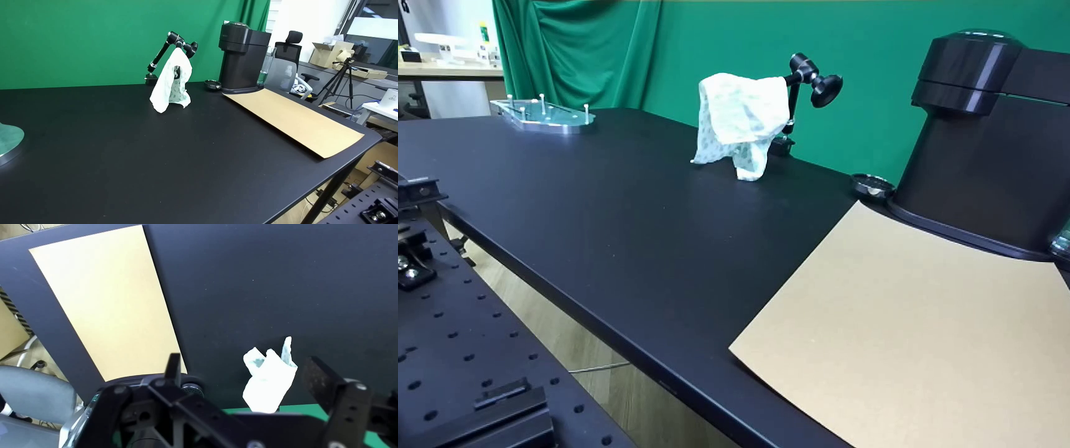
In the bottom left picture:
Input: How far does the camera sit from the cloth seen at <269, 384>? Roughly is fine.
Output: 56 centimeters
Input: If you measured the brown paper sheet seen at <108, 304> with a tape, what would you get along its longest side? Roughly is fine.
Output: 45 centimeters
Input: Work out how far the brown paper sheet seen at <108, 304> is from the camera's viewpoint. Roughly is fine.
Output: 64 centimeters
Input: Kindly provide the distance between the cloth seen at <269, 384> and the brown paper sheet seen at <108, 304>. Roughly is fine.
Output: 48 centimeters
